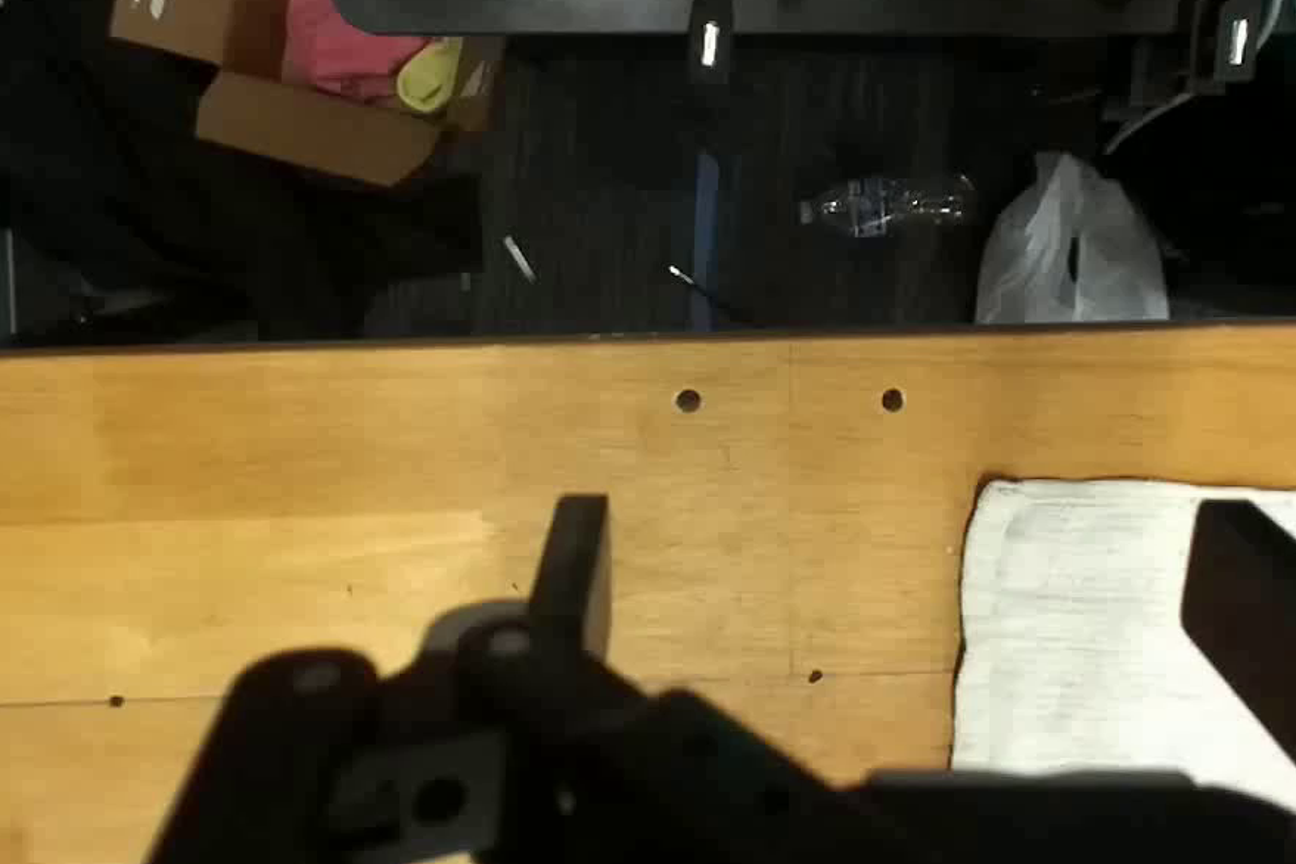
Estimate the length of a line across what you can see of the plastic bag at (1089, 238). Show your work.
Actual size ≈ 19.4 cm
Edge pixels: (991, 238), (1155, 238)
Size in the image = 1155 − 991 = 164 px
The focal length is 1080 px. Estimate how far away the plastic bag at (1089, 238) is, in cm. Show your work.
Distance = focal length × actual size / size in the image = 1080 × 19.4 / 164 = 127.8 cm
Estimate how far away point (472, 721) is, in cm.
10.9
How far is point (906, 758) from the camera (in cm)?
47.0
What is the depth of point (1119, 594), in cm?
45.0
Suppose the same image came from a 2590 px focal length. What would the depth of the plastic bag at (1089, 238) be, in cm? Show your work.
Distance = focal length × actual size / size in the image = 2590 × 19.4 / 164 = 306.4 cm
